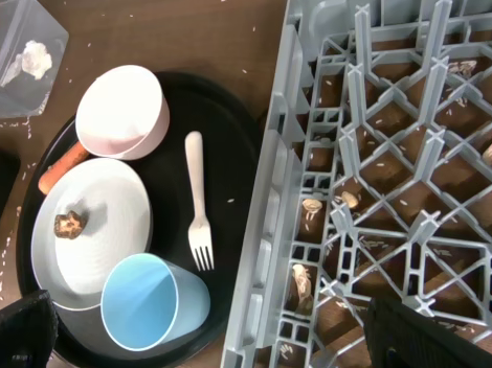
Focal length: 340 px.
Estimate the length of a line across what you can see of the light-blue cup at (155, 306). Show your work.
Real size: about 7.5 cm
Edges: (135, 255), (168, 339)
Size in the image = sqrt((168 - 135)^2 + (339 - 255)^2) = 90 px
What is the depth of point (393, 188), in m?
0.30
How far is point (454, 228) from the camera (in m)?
0.27
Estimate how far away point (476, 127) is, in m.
0.29
